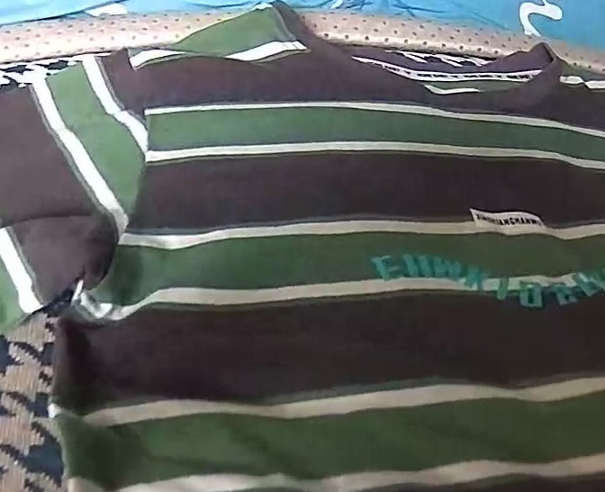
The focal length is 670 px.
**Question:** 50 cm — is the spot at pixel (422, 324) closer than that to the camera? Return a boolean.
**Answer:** True

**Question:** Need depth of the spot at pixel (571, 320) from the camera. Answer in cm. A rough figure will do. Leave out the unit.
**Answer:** 26

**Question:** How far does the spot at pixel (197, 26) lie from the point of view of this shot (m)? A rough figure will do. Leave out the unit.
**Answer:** 0.39

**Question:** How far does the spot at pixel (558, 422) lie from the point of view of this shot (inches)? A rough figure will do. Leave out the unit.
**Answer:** 9

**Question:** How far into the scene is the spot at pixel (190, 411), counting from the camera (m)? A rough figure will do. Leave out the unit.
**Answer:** 0.20

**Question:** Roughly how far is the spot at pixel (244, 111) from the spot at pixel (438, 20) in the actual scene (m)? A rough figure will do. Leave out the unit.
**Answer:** 0.19

